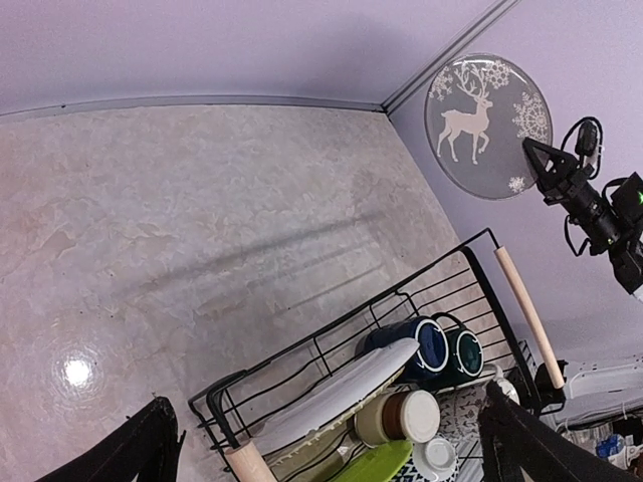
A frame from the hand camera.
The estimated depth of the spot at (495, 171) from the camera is 45 cm.
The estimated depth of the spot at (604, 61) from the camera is 52 cm.
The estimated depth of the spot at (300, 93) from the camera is 71 cm.
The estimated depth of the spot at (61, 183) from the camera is 34 cm.
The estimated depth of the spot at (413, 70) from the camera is 82 cm.
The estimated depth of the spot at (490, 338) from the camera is 71 cm.
